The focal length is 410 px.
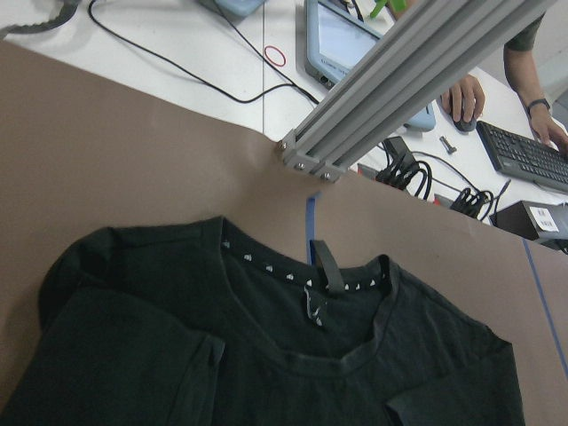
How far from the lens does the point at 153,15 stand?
0.563m

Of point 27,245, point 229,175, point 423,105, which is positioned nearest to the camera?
point 27,245

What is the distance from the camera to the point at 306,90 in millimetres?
679

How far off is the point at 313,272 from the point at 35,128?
9.53 inches

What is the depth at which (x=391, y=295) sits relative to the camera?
1.308ft

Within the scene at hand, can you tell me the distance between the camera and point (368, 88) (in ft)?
1.061

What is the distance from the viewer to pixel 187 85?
0.539 meters

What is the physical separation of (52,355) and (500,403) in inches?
15.95

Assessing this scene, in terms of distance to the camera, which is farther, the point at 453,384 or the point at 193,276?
the point at 453,384

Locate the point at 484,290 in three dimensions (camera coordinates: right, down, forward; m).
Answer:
(0.245, 0.092, 0.505)

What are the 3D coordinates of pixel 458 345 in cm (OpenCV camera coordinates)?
(18.0, 13.5, 42.6)

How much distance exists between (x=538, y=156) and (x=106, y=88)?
3.603 feet

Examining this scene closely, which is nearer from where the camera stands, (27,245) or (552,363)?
(27,245)

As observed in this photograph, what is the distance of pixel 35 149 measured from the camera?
284mm

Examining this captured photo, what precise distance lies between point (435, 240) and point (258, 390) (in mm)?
301

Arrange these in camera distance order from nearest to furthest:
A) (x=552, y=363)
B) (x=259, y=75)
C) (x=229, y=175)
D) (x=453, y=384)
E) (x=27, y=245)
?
(x=27, y=245) < (x=229, y=175) < (x=453, y=384) < (x=552, y=363) < (x=259, y=75)

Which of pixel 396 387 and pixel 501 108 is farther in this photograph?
pixel 501 108

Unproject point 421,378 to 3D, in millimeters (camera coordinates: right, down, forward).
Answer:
(126, 150, 379)

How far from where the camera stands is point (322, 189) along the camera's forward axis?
0.423 metres

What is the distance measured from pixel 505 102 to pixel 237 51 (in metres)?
0.912

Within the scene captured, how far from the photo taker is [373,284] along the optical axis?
1.315 ft

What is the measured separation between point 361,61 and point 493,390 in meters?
0.345

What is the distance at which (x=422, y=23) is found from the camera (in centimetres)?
28.0
